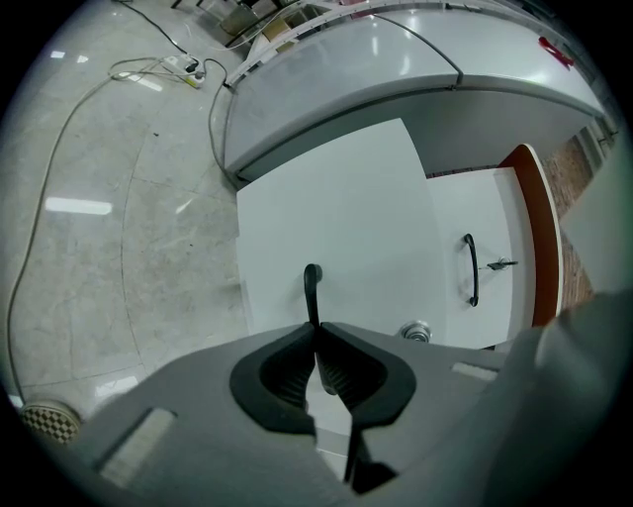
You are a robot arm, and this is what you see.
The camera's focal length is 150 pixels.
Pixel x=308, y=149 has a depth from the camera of 39 centimetres.
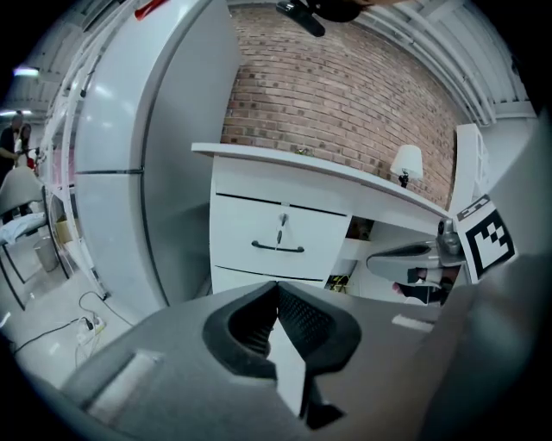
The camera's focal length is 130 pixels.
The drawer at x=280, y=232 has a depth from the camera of 26 centimetres.
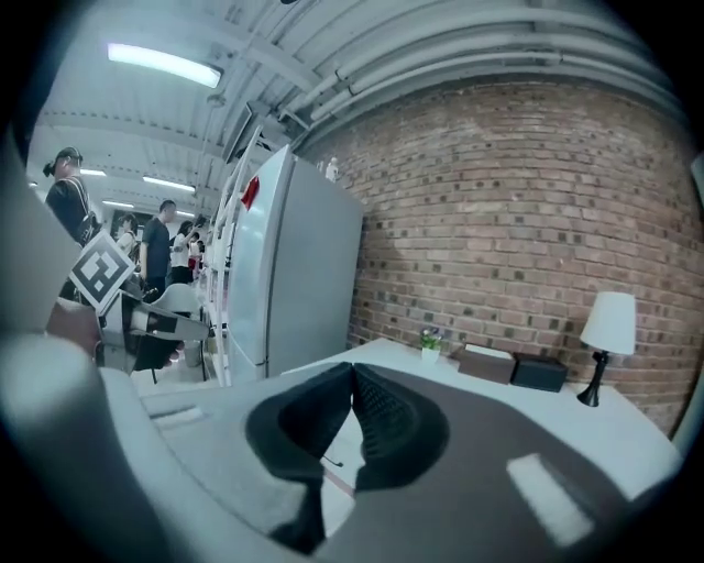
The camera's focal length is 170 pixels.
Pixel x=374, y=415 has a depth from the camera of 8 centimetres.
